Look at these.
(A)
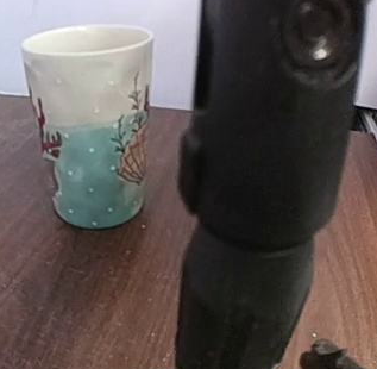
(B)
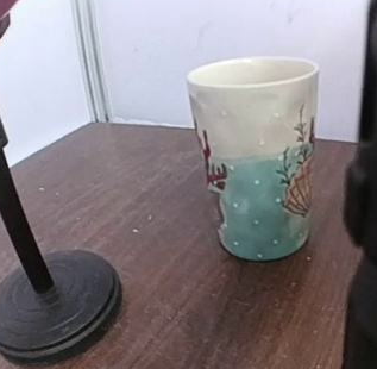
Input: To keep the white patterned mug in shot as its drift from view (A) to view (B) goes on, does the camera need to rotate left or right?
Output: Right.
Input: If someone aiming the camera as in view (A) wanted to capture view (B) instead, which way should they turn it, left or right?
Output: Left.
